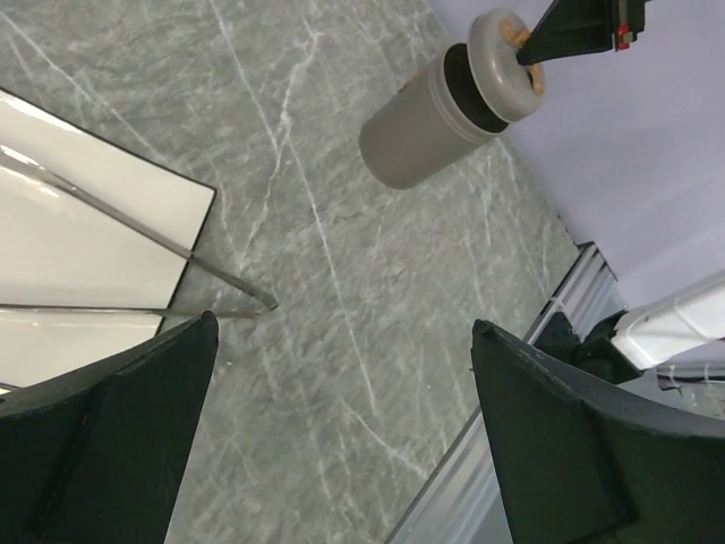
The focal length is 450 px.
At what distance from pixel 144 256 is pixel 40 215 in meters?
0.083

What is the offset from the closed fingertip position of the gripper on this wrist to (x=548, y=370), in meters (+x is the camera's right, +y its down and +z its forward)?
(0.048, 0.004, -0.051)

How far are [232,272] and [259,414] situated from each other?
0.462ft

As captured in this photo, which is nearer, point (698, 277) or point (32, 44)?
point (32, 44)

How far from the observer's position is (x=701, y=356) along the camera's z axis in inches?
30.96

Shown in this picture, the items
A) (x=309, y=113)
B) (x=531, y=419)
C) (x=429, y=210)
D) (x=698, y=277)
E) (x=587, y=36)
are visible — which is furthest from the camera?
(x=698, y=277)

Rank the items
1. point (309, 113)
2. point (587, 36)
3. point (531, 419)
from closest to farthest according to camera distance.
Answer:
1. point (531, 419)
2. point (587, 36)
3. point (309, 113)

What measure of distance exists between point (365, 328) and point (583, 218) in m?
0.519

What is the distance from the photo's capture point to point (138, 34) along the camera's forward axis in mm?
442

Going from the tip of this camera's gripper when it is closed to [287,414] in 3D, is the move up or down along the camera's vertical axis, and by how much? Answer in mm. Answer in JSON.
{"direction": "down", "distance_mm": 121}

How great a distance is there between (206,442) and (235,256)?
0.581 ft

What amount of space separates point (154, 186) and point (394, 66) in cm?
39.5

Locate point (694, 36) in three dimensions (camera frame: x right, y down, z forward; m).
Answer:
(0.430, -0.306, 0.566)

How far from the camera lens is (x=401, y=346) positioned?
0.533m

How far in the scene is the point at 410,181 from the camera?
0.567 m

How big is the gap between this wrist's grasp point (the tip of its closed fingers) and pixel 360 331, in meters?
0.361

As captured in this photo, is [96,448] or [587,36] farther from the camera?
[587,36]

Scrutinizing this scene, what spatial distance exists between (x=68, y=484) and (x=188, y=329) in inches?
2.25

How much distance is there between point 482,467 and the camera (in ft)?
1.833

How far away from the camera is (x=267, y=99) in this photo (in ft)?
1.663

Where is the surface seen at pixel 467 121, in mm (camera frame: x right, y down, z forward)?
(107, -154, 445)

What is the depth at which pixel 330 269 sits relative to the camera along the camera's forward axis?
503 mm

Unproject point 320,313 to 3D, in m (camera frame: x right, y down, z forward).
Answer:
(-0.045, 0.042, 0.484)

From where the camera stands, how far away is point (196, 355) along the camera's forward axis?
13.1cm

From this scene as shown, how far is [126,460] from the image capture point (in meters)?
0.093

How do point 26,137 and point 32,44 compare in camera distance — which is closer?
point 26,137

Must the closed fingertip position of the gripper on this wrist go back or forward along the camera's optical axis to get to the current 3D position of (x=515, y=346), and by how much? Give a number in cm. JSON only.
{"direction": "back", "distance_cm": 3.4}
